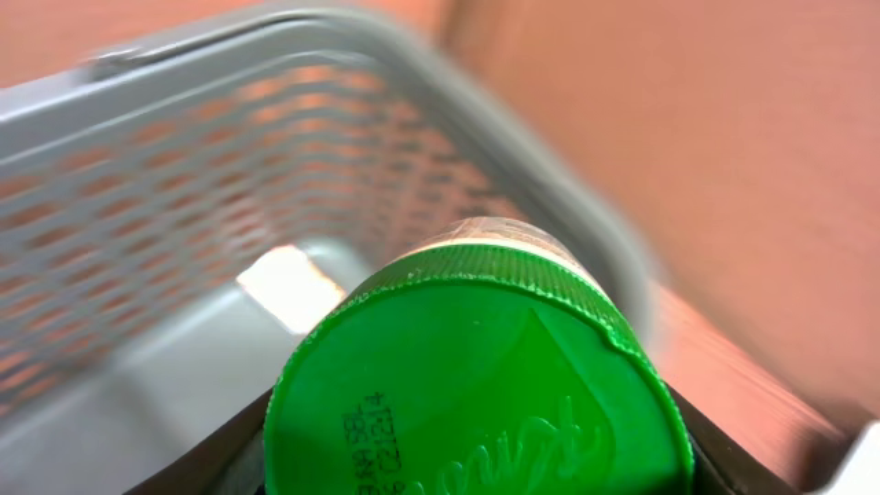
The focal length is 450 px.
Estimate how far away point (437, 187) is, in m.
0.34
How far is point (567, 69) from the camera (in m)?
0.56
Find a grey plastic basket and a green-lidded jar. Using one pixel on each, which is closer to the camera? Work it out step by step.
Grey plastic basket: pixel (272, 128), depth ≈ 32.7 cm
Green-lidded jar: pixel (469, 385), depth ≈ 6.6 cm
Comparison: 6.6 < 32.7
Closer: green-lidded jar
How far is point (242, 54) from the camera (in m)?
0.26
